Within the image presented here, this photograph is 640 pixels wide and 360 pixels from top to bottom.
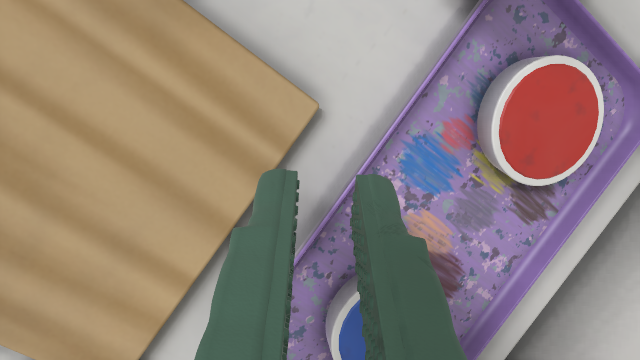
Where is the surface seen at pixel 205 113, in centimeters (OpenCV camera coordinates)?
(-4.4, -2.6, 21.2)

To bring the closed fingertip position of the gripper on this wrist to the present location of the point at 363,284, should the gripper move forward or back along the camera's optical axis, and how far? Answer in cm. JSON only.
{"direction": "back", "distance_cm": 3.9}

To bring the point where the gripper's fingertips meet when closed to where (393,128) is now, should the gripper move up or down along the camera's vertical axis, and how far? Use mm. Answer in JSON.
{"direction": "up", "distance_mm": 27}

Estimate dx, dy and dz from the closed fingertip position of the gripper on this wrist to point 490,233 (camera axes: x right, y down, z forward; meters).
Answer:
(0.084, 0.022, 0.110)

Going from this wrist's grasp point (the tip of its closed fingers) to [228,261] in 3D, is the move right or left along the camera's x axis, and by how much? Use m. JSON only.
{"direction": "left", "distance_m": 0.021}

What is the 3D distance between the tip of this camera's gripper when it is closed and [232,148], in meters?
0.065

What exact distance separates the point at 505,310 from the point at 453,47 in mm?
139

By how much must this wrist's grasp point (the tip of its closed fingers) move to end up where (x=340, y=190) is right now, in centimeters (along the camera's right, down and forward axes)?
(0.8, 0.0, 8.2)

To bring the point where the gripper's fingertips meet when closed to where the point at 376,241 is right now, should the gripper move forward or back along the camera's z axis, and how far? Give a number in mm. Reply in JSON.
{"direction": "back", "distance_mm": 40}

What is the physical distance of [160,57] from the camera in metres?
0.202

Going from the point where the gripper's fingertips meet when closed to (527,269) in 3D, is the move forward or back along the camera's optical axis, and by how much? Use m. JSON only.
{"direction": "forward", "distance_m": 0.119}

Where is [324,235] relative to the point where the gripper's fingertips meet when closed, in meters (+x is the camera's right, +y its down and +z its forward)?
(0.000, 0.020, 0.083)

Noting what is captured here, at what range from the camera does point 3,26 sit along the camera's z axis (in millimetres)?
186

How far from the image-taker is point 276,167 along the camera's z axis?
0.239 metres

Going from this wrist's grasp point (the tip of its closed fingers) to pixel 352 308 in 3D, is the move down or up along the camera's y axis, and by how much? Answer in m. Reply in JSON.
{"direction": "down", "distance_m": 0.052}

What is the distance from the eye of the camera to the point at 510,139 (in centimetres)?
24.4

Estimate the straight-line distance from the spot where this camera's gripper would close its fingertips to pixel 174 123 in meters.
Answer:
0.076

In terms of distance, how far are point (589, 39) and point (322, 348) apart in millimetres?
195

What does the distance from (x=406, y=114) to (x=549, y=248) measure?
4.29 inches

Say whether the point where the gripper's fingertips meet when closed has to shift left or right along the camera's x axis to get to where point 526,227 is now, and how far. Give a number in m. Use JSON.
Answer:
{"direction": "right", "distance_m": 0.105}
